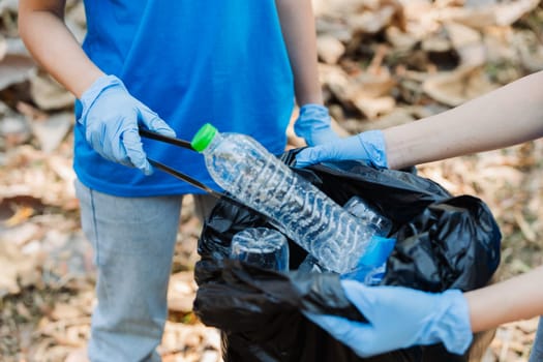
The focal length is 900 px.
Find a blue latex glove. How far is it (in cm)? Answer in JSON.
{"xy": [400, 320], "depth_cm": 104.5}
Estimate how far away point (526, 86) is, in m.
1.247
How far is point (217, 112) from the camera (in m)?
1.376
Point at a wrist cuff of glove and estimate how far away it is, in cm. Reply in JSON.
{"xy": [455, 323], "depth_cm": 105.3}
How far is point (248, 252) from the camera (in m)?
1.181
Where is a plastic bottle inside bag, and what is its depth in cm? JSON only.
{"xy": [284, 199], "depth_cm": 126.4}
